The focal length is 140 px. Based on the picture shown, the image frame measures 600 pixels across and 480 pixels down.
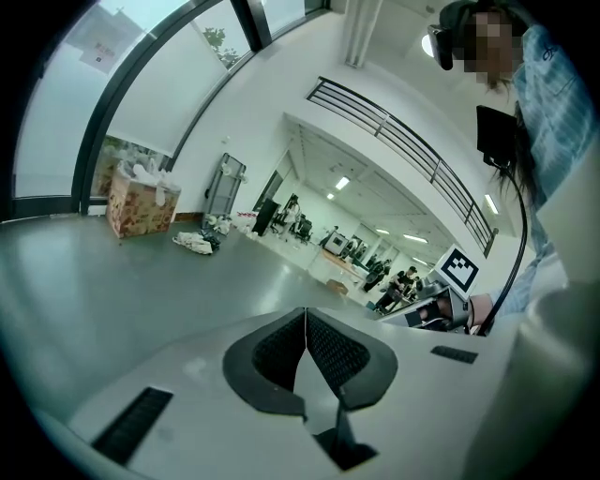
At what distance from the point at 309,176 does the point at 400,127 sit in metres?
3.97

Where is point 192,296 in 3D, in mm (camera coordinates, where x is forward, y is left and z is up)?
(843, 811, -408)

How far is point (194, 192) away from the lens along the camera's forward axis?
5.184 ft

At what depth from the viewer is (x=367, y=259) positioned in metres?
6.14

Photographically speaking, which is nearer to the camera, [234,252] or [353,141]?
[234,252]

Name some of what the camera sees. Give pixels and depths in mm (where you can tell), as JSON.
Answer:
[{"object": "cart", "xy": [223, 187], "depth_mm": 1906}, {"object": "patterned box", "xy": [141, 201]}]

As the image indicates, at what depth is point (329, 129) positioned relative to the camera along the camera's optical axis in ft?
6.99

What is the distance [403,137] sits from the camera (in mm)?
2199

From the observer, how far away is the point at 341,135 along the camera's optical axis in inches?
84.33

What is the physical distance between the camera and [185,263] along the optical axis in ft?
3.47

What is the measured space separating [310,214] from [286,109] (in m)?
4.27

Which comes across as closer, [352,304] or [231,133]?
[231,133]

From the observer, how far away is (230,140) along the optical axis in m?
1.58

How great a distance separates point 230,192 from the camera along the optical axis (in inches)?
83.60

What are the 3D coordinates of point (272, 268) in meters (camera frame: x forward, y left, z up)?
(2.065, 0.474, -0.415)

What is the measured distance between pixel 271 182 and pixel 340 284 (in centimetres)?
366.3

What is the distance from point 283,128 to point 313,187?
3.36 metres
